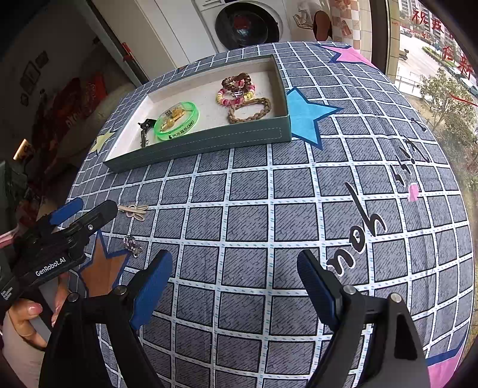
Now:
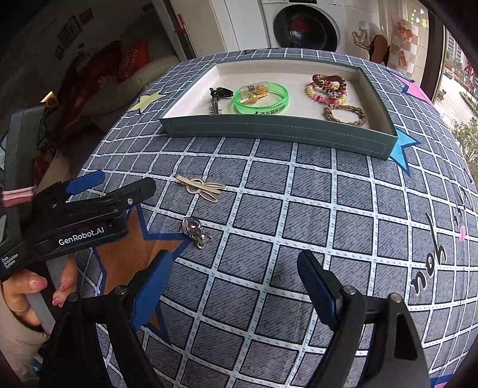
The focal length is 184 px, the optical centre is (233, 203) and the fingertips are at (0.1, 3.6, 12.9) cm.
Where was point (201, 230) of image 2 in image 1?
[134, 244]
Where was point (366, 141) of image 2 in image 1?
[260, 132]
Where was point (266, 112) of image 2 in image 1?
[177, 133]
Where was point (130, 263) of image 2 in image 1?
[100, 280]
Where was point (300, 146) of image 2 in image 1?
[203, 156]
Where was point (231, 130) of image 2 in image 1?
[153, 158]
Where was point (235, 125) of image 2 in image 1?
[155, 153]
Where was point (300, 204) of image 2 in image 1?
[198, 208]
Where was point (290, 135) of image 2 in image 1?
[194, 149]
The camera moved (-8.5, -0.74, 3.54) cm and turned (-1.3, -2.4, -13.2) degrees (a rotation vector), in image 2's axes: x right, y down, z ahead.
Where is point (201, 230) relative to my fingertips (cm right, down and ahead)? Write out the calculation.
Match in image 1: (134, 244)
Lens distortion: too large to triangulate
Depth: about 15.6 cm
Right of the camera = (x - centre x) * depth / focal length = (201 - 233) * 15.6 / 184 = -2.7 cm
Down from the camera = (y - centre y) * depth / focal length = (230 - 203) * 15.6 / 184 = 2.3 cm
From the fingertips = (right, down, depth) - fingertips = (-2.7, 2.3, 15.6) - (0.1, 3.6, 12.9) = (-2.8, -1.3, 2.7) cm
Would closing now pinch that exact spot? no
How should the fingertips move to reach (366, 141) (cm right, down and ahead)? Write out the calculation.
Match in image 1: (260, 132)
Lens distortion: too large to triangulate
Depth: about 14.2 cm
Right of the camera: about 13.4 cm
Down from the camera: about -6.2 cm
From the fingertips = (right, down, depth) - fingertips = (13.4, -6.2, 14.2) - (0.1, 3.6, 12.9) = (13.3, -9.8, 1.3) cm
Would closing now pinch that exact spot? no
